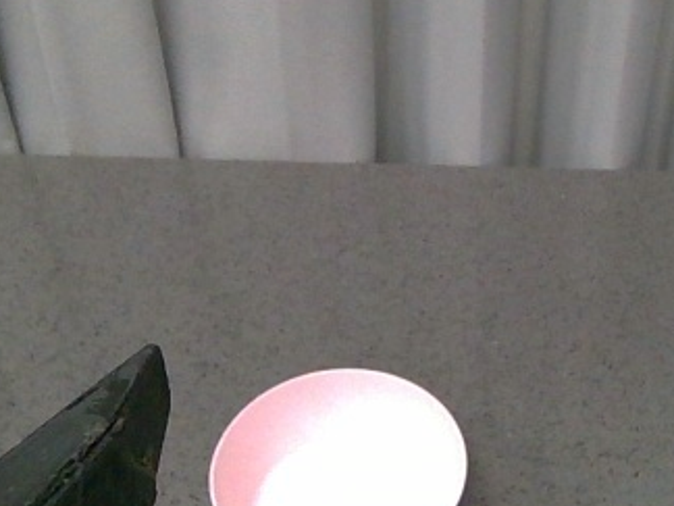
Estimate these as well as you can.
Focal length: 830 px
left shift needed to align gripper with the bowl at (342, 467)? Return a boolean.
true

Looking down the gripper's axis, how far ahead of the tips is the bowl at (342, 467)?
23.2cm

